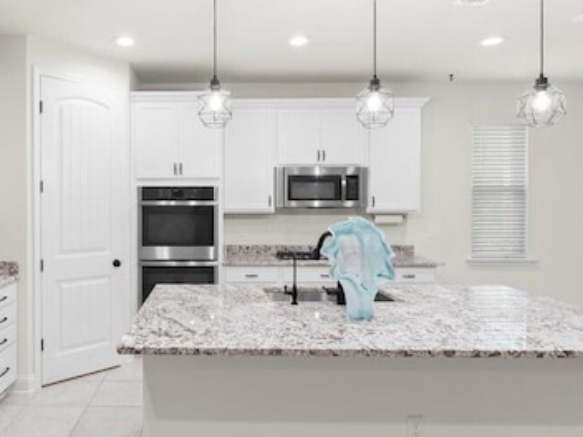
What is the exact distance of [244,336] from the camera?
204 centimetres

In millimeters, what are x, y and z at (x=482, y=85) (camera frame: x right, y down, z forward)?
(1861, -1330, 5676)

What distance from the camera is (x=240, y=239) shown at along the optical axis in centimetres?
527

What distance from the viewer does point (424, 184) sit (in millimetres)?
5602

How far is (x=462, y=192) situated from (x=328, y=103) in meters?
1.69

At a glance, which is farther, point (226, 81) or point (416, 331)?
point (226, 81)

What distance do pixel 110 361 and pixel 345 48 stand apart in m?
3.19

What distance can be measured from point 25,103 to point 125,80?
1017mm

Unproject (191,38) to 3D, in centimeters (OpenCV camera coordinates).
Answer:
(-76, -135, 393)

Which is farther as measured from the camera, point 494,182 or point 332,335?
point 494,182

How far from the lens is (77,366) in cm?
400

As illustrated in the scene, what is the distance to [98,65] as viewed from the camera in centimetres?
419

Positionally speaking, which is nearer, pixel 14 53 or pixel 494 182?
pixel 14 53

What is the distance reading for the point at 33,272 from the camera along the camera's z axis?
12.1ft

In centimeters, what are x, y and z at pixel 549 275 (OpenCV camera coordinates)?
(252, 57, 583)

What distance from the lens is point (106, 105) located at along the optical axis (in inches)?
167

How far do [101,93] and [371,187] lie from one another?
2.58 m

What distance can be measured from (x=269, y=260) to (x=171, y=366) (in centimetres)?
283

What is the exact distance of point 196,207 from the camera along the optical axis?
4.63 metres

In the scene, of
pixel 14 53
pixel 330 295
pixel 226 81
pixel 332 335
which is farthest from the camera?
pixel 226 81

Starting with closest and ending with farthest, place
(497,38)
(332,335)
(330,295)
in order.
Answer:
(332,335)
(330,295)
(497,38)

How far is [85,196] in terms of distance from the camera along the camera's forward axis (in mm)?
4042

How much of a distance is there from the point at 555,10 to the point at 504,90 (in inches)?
79.5
